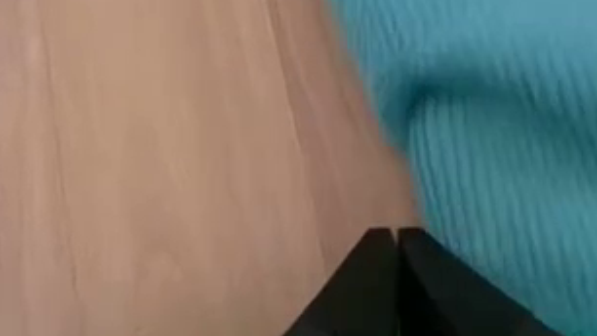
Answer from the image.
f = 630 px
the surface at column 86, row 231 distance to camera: 11 centimetres
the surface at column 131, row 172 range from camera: 11 centimetres
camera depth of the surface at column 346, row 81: 11 centimetres
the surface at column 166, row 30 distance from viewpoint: 11 centimetres
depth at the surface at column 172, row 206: 11 centimetres
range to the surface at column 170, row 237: 11 centimetres
